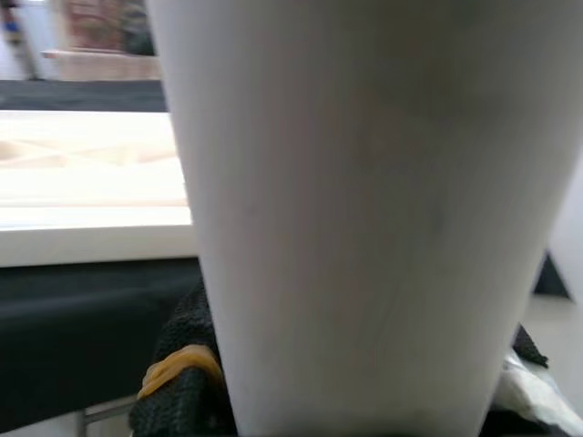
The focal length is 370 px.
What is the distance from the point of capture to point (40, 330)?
0.26m

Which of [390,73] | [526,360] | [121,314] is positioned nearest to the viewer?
[390,73]

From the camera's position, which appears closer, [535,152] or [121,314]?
[535,152]

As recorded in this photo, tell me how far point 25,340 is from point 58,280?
0.152ft

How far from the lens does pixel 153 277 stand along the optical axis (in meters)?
0.29

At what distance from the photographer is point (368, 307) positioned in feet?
0.17

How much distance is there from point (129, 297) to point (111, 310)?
15 mm

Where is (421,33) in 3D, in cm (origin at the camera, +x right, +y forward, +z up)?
(1.4, 3.9, 1.9)

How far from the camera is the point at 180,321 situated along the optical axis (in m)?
0.07

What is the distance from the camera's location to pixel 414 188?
4.6cm

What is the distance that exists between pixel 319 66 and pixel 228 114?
13mm

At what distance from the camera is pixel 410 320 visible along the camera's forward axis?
54 millimetres

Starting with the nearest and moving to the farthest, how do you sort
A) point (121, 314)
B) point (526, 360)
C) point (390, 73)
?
point (390, 73)
point (526, 360)
point (121, 314)

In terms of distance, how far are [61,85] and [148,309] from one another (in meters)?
0.84

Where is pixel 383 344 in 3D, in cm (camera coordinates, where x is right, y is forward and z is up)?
(1.4, 5.6, -2.0)

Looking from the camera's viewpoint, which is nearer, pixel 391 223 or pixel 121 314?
pixel 391 223

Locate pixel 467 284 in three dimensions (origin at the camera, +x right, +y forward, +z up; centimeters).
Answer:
(2.5, 5.3, -1.0)

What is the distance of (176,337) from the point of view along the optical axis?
68 millimetres

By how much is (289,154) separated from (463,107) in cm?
2.1

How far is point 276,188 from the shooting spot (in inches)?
1.91

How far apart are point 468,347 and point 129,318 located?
0.27 metres

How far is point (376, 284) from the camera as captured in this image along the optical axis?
0.05 meters
